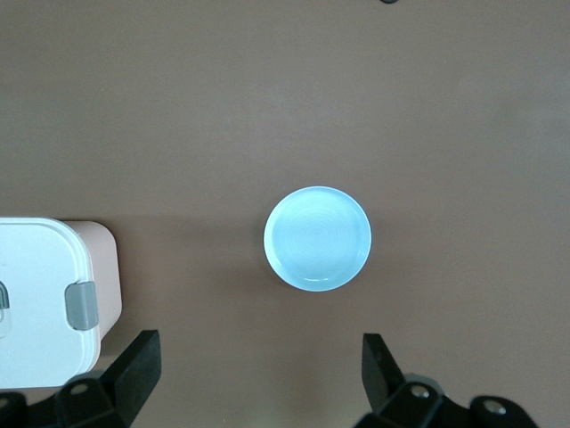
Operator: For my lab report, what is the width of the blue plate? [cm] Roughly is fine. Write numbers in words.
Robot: Eighteen centimetres
